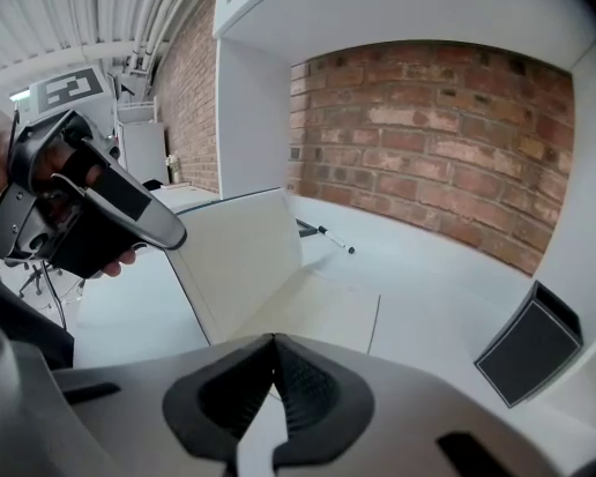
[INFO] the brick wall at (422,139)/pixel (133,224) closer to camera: pixel (133,224)
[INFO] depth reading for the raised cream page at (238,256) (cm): 19.0
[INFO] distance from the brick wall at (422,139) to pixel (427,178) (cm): 9.6
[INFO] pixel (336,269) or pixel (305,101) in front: pixel (336,269)
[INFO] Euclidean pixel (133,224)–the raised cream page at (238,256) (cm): 11.6
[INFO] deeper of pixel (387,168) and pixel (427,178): pixel (387,168)
